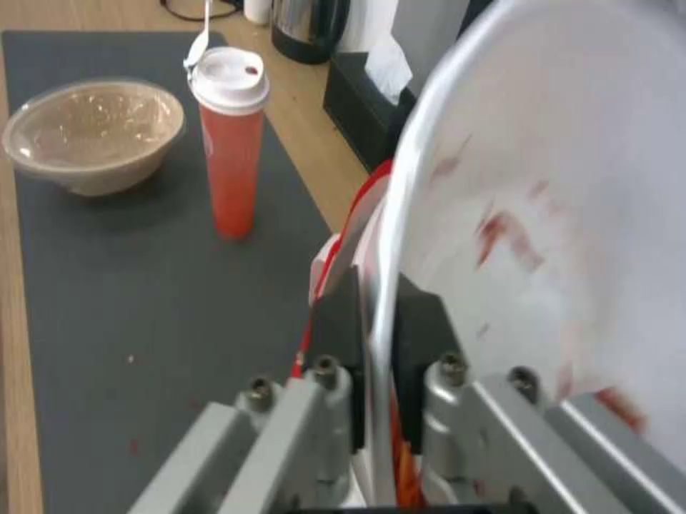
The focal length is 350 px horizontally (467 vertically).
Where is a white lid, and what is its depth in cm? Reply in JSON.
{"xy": [229, 83], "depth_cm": 38.9}
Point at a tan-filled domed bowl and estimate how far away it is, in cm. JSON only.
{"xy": [96, 136], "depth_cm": 51.5}
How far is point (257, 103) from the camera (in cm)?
40.3
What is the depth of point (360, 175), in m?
0.69
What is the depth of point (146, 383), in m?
0.39
